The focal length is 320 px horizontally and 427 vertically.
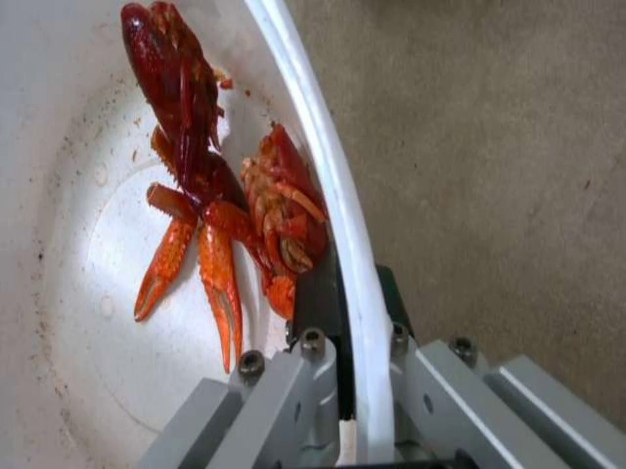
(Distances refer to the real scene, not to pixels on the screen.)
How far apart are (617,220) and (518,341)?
0.793 feet

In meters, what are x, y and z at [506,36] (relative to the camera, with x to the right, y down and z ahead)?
(0.358, -0.273, 0.575)

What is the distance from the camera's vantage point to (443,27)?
0.605 metres

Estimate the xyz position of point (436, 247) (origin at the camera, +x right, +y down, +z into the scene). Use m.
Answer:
(0.270, 0.021, 0.683)

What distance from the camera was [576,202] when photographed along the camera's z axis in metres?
0.583

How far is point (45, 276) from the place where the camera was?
20.6 centimetres

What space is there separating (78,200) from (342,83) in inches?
22.66

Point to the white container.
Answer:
(325,157)

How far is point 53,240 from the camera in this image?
0.207 metres

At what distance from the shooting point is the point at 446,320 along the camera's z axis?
70.0cm

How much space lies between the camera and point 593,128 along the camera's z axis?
1.824 feet

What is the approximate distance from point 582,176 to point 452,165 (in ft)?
0.725

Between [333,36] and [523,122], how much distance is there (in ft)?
1.296

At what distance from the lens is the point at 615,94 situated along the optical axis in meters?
0.537

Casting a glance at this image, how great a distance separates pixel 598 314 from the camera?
1.994 feet
